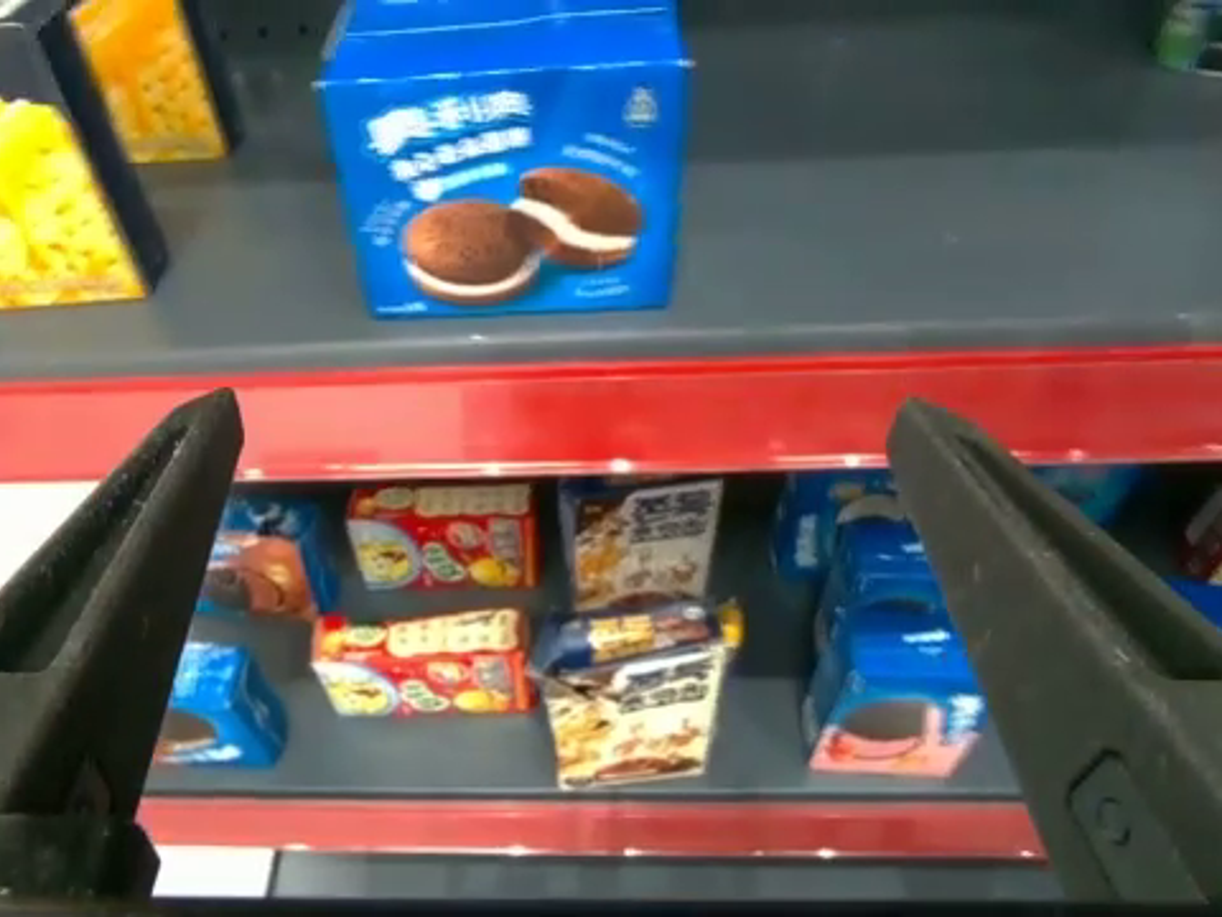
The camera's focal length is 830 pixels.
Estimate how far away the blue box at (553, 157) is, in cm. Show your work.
Physical size ≈ 11.2 cm
Endpoints: (334, 157), (681, 157)
Apparent size = 681 − 334 = 347 px
Depth = focal length × physical size / apparent size = 830 × 11.2 / 347 = 26.8 cm
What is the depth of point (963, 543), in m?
0.10
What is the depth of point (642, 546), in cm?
63.9
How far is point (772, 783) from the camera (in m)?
0.60
